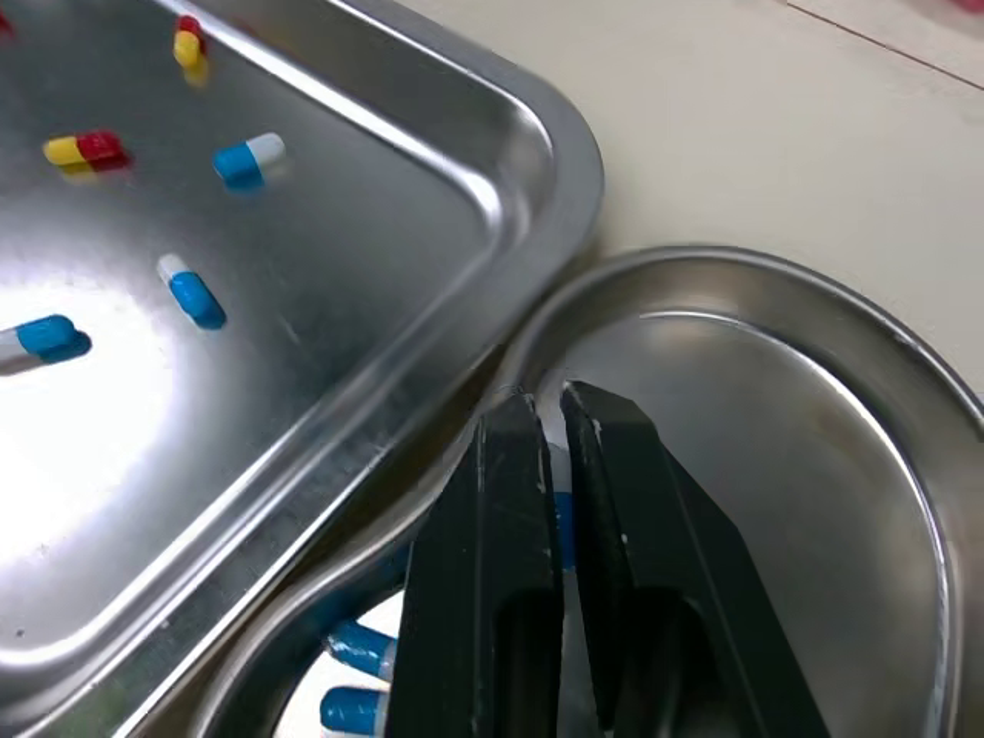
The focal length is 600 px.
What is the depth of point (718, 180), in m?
0.180
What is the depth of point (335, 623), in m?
0.113
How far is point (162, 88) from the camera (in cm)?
19.8
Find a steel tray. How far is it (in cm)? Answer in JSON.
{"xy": [176, 460], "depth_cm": 13.6}
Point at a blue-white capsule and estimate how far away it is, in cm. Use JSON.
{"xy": [240, 162], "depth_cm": 17.7}
